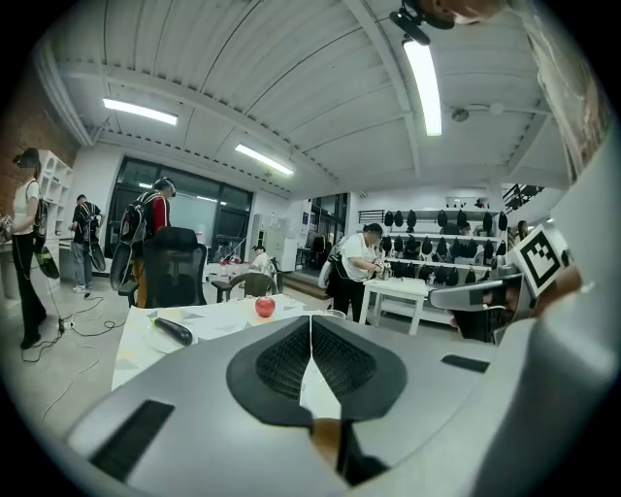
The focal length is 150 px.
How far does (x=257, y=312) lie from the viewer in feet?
1.692

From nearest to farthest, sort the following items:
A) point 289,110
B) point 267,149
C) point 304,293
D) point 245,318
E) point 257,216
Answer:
1. point 245,318
2. point 289,110
3. point 267,149
4. point 304,293
5. point 257,216

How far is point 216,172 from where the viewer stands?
3002mm

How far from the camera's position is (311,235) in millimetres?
5839

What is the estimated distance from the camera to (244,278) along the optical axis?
157.9 centimetres

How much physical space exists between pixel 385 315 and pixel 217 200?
4524mm

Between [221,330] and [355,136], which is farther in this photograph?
[355,136]

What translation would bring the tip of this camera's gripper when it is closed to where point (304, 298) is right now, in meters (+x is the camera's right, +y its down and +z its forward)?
(-0.100, 1.073, 2.868)

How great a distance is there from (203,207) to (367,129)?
3.776 meters

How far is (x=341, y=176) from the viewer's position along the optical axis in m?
3.406

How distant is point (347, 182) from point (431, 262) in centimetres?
266.8

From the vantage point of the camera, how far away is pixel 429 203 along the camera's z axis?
5.722 meters

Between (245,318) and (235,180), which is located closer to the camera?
(245,318)

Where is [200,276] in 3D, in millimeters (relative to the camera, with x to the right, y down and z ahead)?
(-885, 255, 1027)

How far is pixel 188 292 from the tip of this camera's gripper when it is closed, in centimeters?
129.7

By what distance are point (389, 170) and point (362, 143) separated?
1084 millimetres

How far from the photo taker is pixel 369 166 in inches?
109.93

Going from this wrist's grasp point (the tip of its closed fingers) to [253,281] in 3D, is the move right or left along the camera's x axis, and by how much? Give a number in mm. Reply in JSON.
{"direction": "left", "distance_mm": 621}

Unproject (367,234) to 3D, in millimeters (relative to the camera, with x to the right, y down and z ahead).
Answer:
(697, -128, 1663)

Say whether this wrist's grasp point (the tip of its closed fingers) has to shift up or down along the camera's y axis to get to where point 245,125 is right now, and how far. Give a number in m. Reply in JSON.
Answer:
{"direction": "up", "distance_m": 1.814}

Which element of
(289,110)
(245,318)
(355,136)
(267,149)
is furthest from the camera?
(267,149)

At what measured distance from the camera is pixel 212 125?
5.806 ft

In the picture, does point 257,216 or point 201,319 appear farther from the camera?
point 257,216

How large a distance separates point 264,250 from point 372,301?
2492 mm

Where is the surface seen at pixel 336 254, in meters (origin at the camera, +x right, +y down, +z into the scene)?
(0.351, 0.122, 1.831)

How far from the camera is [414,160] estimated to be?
200.5 cm

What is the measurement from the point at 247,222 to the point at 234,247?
797 millimetres
